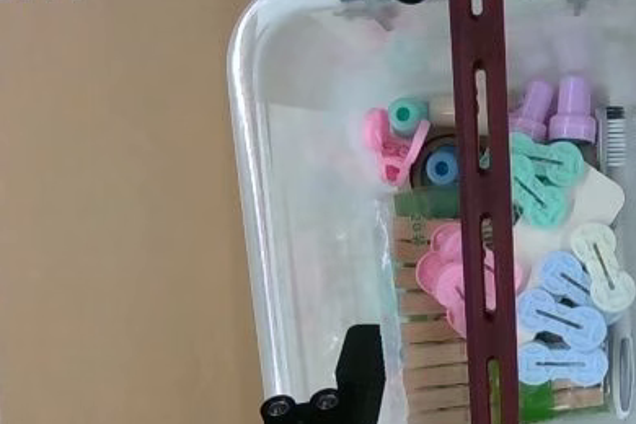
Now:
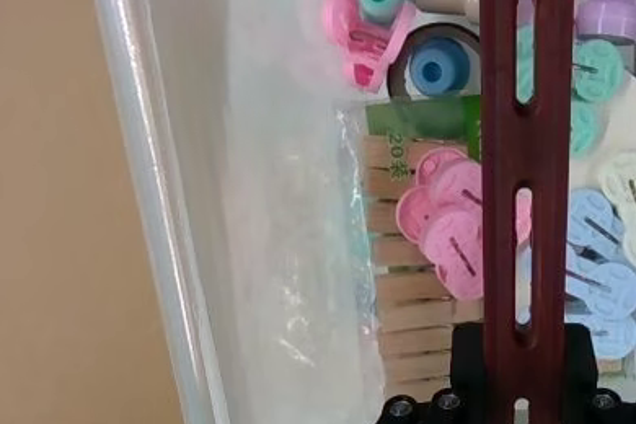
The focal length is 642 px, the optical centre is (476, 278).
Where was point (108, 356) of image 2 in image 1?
[151, 423]
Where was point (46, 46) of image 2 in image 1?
[103, 155]
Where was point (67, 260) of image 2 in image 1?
[117, 337]
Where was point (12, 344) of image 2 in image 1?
[67, 417]
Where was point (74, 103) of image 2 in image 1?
[125, 201]
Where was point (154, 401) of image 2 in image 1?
out of view
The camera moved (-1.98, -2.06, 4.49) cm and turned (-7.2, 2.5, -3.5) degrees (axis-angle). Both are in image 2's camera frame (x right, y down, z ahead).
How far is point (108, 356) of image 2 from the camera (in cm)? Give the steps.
Same point in image 1: (151, 423)
Lens distortion: small
Corrected for the turn = (151, 423) rotated by (7.2, -2.5, 3.5) degrees = (116, 322)
Shift in y = 322 - 356 = -34 px
Pixels from centre = 322 - 278 = 44 px
Depth = (focal length * move down - pixels from centre * move ahead) / shift = (642 * (-2.06) - 44 * 4.49) / (-34) = (-1322.52 - 197.56) / (-34) = -1520.08 / (-34) = 44.7 cm
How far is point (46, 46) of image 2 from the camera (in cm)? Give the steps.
Same point in image 1: (103, 155)
Lens distortion: small
Corrected for the turn = (103, 155) rotated by (7.2, -2.5, 3.5) degrees = (62, 39)
Shift in x = 62 - 46 = 16 px
Pixels from centre = 62 - 476 = -414 px
Depth = (focal length * move right - pixels from centre * move ahead) / shift = (642 * (-1.98) - (-414) * 4.49) / 16 = (-1271.16 - (-1858.86)) / 16 = 587.7 / 16 = 36.7 cm
